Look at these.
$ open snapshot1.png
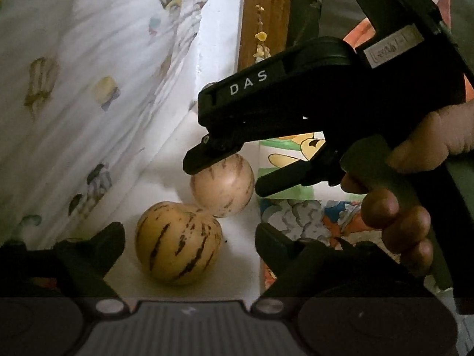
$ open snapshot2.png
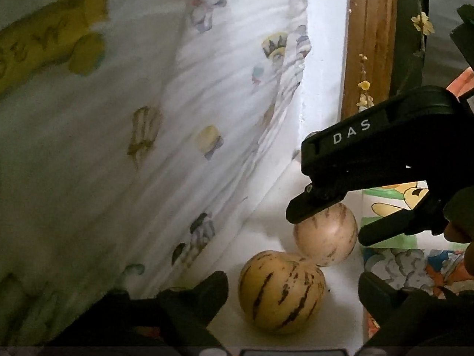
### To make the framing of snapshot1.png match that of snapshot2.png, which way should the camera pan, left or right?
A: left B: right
A: left

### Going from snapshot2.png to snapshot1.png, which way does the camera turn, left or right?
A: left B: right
B: right

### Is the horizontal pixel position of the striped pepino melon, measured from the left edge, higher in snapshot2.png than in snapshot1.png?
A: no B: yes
B: yes

